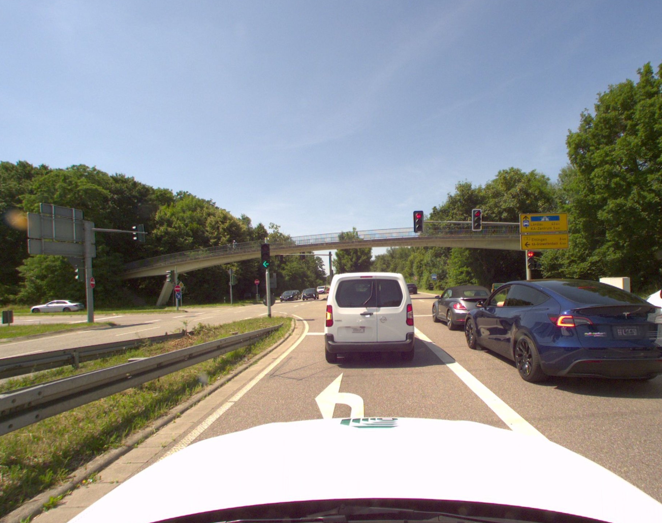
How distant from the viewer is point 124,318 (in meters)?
28.1

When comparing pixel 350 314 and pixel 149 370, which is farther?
pixel 350 314

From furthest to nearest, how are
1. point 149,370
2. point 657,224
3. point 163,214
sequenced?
1. point 163,214
2. point 657,224
3. point 149,370

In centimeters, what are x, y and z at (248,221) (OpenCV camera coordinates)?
(-1723, -828, 7857)

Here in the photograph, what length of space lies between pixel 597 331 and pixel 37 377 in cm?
875

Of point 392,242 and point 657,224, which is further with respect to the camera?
point 392,242

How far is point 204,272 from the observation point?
53.5 metres

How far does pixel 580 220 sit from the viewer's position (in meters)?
26.2

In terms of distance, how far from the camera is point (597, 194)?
71.6 feet

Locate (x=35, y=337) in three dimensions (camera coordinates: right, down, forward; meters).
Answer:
(-12.77, 3.34, 16.56)

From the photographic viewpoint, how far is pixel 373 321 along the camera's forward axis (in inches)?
258

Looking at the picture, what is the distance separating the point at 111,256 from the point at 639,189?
5513 centimetres

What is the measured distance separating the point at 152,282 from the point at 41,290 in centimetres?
1430

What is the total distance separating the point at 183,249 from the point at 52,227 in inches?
1423

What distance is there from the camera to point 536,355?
4.85 m

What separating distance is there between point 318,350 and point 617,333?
5.92 meters

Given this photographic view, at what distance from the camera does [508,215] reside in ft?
114

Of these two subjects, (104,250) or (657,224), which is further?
(104,250)

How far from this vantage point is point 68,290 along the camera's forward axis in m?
46.2

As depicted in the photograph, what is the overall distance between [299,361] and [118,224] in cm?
5512

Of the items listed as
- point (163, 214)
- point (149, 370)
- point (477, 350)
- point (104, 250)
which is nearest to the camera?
point (149, 370)

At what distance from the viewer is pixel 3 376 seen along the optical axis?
5922mm

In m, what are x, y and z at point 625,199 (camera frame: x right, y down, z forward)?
(16.78, -3.48, 18.75)
